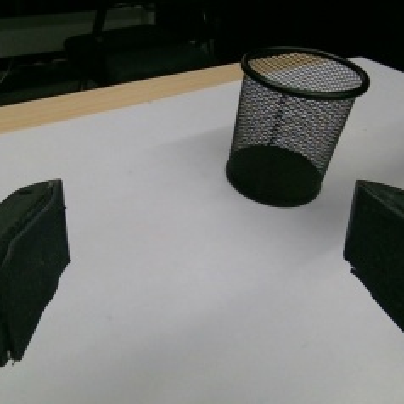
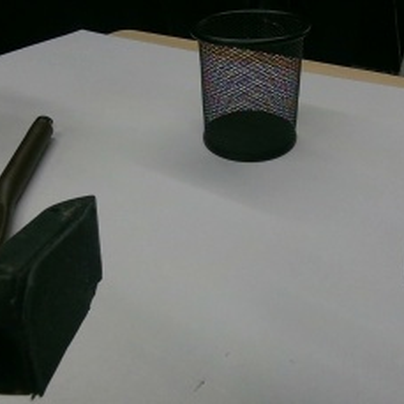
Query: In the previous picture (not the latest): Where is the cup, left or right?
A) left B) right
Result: B
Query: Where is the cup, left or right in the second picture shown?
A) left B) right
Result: B
